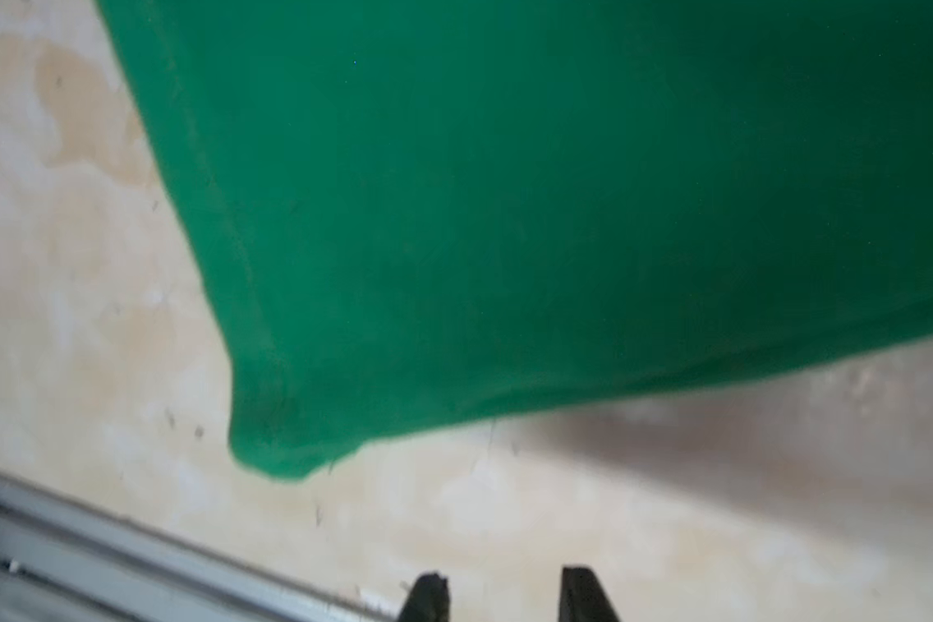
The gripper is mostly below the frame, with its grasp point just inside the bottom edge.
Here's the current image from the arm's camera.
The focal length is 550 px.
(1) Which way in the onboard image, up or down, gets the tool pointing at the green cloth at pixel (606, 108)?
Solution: up
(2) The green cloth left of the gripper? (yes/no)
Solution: no
